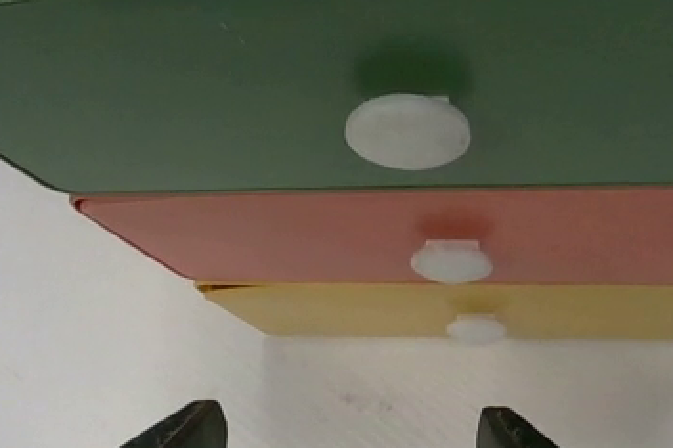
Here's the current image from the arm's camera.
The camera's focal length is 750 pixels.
### My fingers vs the orange-red drawer seen at (628, 236): how far apart, left to right? A rough figure will do.
Right: 7cm.

### What distance is the white knob seen at (394, 131) from the robot's fingertips? A rough figure will do.
6cm.

### How far forward of the tool tip is the orange-red drawer seen at (628, 236), along the tool axis? A rough figure will do.
5cm.

